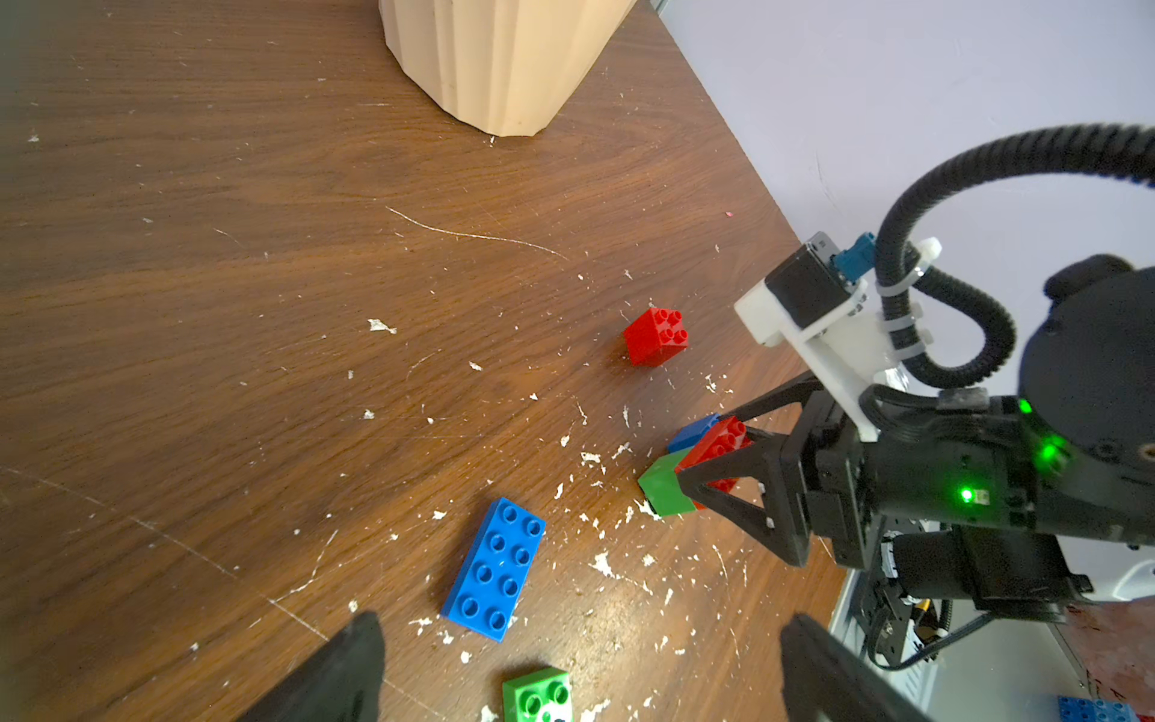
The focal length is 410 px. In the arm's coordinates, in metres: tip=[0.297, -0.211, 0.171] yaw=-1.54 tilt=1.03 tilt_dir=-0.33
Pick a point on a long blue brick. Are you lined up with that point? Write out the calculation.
Long blue brick: pixel (491, 580)
Going straight down, the gripper lands at: (433, 609)
Error right in the picture ≈ 0.023 m
Error up in the picture ≈ 0.013 m
Picture right, in the arm's axes = (cos(yaw), sin(yaw)) = (cos(-1.54), sin(-1.54)) = (0.031, -1.000)
Picture up, in the arm's axes = (-sin(yaw), cos(yaw)) = (1.000, 0.031)
Move = error right * picture right + error up * picture up = 0.023 * (0.031, -1.000) + 0.013 * (1.000, 0.031) = (0.014, -0.023) m
Goal = tip + move = (0.297, -0.211) + (0.014, -0.023) = (0.311, -0.234) m
Distance to move = sqrt(0.014^2 + (-0.023)^2) = 0.027 m
Lined up (within 0.02 m)? 0.027 >= 0.02, so no
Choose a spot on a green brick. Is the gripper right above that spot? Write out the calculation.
Green brick: pixel (535, 695)
Going straight down, the gripper lands at: (433, 609)
Error right in the picture ≈ 0.052 m
Error up in the picture ≈ -0.037 m
Picture right, in the arm's axes = (cos(yaw), sin(yaw)) = (cos(-1.54), sin(-1.54)) = (0.031, -1.000)
Picture up, in the arm's axes = (-sin(yaw), cos(yaw)) = (1.000, 0.031)
Move = error right * picture right + error up * picture up = 0.052 * (0.031, -1.000) + (-0.037) * (1.000, 0.031) = (-0.035, -0.053) m
Goal = tip + move = (0.297, -0.211) + (-0.035, -0.053) = (0.262, -0.264) m
Distance to move = sqrt((-0.035)^2 + (-0.053)^2) = 0.064 m
Lined up (within 0.02 m)? 0.064 >= 0.02, so no
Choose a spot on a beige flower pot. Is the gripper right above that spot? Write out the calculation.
Beige flower pot: pixel (499, 58)
Going straight down, the gripper lands at: (433, 609)
Error right in the picture ≈ -0.021 m, after correcting for the viewing angle (in raw pixels, the point is right of the landing spot)
Error up in the picture ≈ 0.321 m
Picture right, in the arm's axes = (cos(yaw), sin(yaw)) = (cos(-1.54), sin(-1.54)) = (0.031, -1.000)
Picture up, in the arm's axes = (-sin(yaw), cos(yaw)) = (1.000, 0.031)
Move = error right * picture right + error up * picture up = -0.021 * (0.031, -1.000) + 0.321 * (1.000, 0.031) = (0.320, 0.031) m
Goal = tip + move = (0.297, -0.211) + (0.320, 0.031) = (0.617, -0.180) m
Distance to move = sqrt(0.320^2 + 0.031^2) = 0.321 m
Lined up (within 0.02 m)? 0.321 >= 0.02, so no
